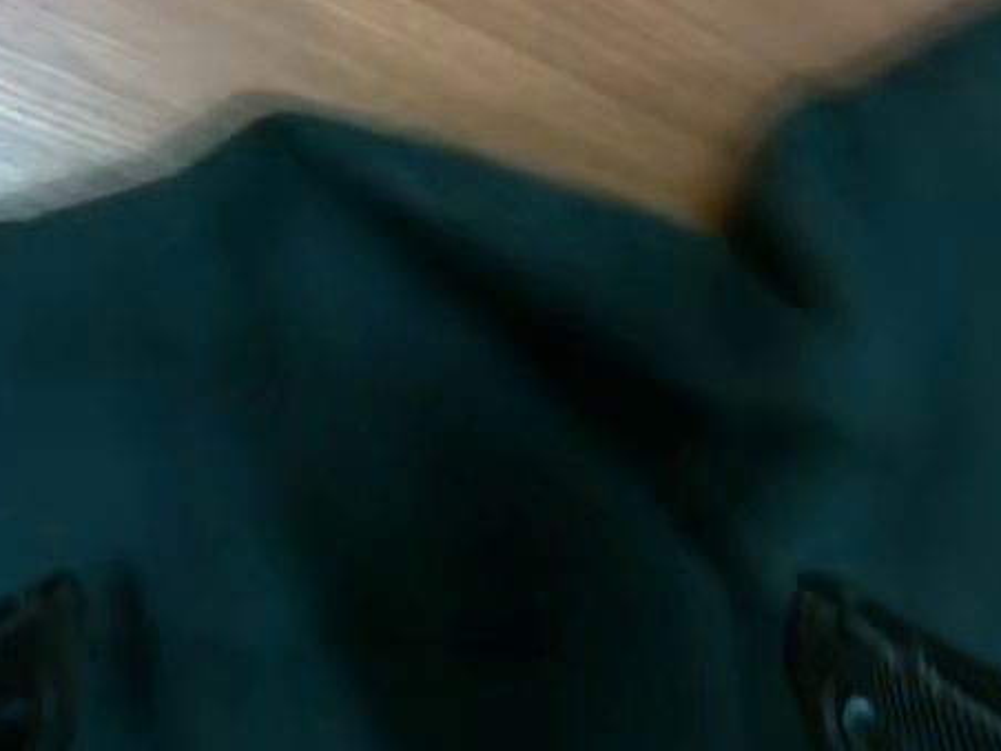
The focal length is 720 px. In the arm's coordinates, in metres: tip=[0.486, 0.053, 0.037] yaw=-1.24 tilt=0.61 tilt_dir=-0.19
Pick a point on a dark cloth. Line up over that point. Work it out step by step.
Dark cloth: pixel (439, 433)
Where the gripper would land: (353, 535)
Gap right in the picture ≈ 0.018 m
Gap up in the picture ≈ 0.021 m
Picture right, in the arm's axes = (cos(yaw), sin(yaw)) = (cos(-1.24), sin(-1.24)) = (0.325, -0.946)
Picture up, in the arm's axes = (-sin(yaw), cos(yaw)) = (0.946, 0.325)
Move = gap right · picture right + gap up · picture up = 0.018 · (0.325, -0.946) + 0.021 · (0.946, 0.325) = (0.026, -0.010) m
Goal = tip + move = (0.486, 0.053) + (0.026, -0.010) = (0.512, 0.043) m
Distance to move = √(0.026² + (-0.010)²) = 0.028 m
Lined up already (within 0.02 m)? 0.028 ≥ 0.02, so no
